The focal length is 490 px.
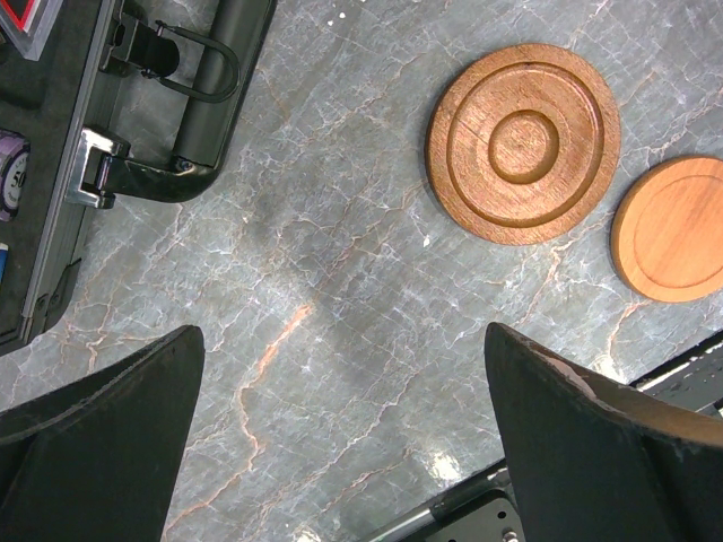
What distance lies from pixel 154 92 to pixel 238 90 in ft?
0.166

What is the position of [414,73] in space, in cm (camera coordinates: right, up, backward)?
(2.8, 10.8, -26.8)

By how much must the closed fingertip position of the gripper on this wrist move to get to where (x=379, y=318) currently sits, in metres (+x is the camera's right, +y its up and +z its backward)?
(0.017, -0.011, -0.154)

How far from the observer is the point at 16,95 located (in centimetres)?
21.4

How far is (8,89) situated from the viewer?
21.4 centimetres

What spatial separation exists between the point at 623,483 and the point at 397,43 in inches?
9.63

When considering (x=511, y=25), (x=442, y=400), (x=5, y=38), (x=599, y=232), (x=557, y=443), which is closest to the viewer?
(x=557, y=443)

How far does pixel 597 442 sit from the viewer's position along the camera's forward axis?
83 millimetres

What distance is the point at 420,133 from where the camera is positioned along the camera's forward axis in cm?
27.7

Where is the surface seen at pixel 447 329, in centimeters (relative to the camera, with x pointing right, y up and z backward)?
(5.4, -3.7, -30.9)

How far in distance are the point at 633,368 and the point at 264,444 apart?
0.820 ft

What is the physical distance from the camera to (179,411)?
124 mm

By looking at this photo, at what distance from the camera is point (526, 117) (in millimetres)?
274

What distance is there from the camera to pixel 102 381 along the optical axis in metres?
0.096

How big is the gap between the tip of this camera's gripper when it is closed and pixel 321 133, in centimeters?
15.6

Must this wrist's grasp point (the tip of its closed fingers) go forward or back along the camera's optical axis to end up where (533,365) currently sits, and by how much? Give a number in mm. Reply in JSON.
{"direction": "back", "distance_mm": 39}

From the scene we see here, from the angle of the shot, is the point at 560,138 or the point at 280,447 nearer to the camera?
the point at 560,138

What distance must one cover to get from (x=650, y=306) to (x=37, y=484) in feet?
1.118

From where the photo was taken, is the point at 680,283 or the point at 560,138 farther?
the point at 680,283

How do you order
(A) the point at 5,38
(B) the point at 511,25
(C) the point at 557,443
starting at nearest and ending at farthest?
1. (C) the point at 557,443
2. (A) the point at 5,38
3. (B) the point at 511,25

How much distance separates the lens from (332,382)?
1.024 feet

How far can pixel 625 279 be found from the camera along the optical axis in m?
0.306

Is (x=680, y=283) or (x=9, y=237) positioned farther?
(x=680, y=283)

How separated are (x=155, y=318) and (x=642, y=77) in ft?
1.036

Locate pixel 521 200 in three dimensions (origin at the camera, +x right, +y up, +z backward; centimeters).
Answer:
(9.1, 4.1, -28.3)

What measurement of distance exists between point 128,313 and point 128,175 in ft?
0.313

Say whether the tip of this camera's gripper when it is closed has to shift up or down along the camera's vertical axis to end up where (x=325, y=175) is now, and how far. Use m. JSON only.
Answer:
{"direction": "up", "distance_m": 0.073}
